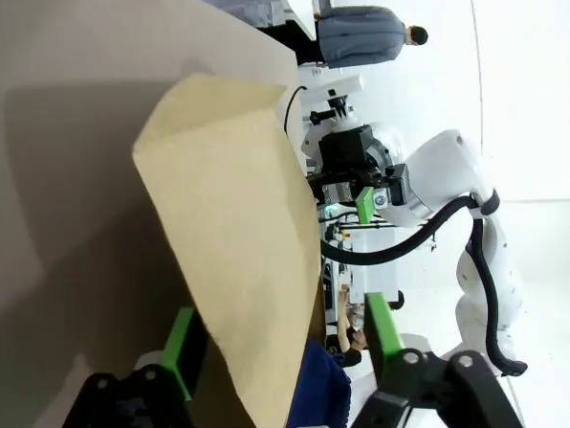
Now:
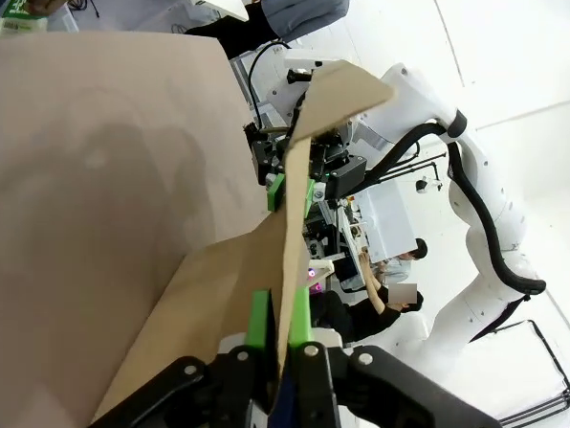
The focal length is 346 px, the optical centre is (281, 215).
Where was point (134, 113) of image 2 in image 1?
hidden
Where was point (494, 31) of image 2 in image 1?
[526, 113]
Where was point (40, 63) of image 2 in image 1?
[174, 24]
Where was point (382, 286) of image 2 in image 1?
[350, 327]
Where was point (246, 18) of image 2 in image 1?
[314, 37]
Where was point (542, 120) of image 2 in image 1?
[546, 210]
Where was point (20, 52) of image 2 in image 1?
[159, 1]
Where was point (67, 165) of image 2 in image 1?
hidden
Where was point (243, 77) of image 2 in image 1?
hidden
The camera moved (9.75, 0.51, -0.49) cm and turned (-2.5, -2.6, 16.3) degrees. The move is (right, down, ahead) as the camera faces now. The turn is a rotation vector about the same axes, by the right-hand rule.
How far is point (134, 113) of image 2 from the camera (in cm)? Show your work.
Match in image 1: hidden, so can't triangulate
Depth ~ 34.7 cm
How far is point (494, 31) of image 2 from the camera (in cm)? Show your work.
Match in image 1: (526, 113)
Lens distortion: too large to triangulate
Depth ~ 299.0 cm
